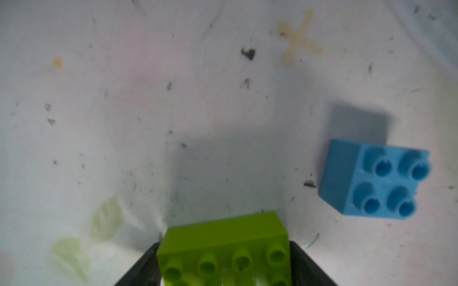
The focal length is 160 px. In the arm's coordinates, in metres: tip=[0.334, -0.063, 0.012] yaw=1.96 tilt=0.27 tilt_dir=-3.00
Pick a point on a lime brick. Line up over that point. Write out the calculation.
Lime brick: pixel (218, 229)
Spot straight below the gripper: (224, 243)
Gap right in the image ≈ -0.004 m
Gap up in the image ≈ 0.015 m
Image right, in the arm's axes = (cos(yaw), sin(yaw)) = (cos(1.96), sin(1.96)) = (-0.379, 0.925)
Image up, in the arm's axes = (-sin(yaw), cos(yaw)) = (-0.925, -0.379)
Move = gap right × image right + gap up × image up = -0.004 × (-0.379, 0.925) + 0.015 × (-0.925, -0.379) = (-0.012, -0.009) m
Goal = tip + move = (0.334, -0.063) + (-0.012, -0.009) = (0.322, -0.072) m
Length of the move = √((-0.012)² + (-0.009)²) = 0.015 m
Lined up before the move (within 0.02 m)? 0.015 < 0.02, so yes
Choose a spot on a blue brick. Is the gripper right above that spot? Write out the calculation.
Blue brick: pixel (374, 178)
Spot straight below the gripper: (224, 243)
Gap right in the image ≈ 0.066 m
Gap up in the image ≈ 0.043 m
Image right, in the arm's axes = (cos(yaw), sin(yaw)) = (cos(1.96), sin(1.96)) = (-0.379, 0.925)
Image up, in the arm's axes = (-sin(yaw), cos(yaw)) = (-0.925, -0.379)
Move = gap right × image right + gap up × image up = 0.066 × (-0.379, 0.925) + 0.043 × (-0.925, -0.379) = (-0.065, 0.045) m
Goal = tip + move = (0.334, -0.063) + (-0.065, 0.045) = (0.269, -0.018) m
Length of the move = √((-0.065)² + 0.045²) = 0.079 m
Lined up (within 0.02 m)? 0.079 ≥ 0.02, so no
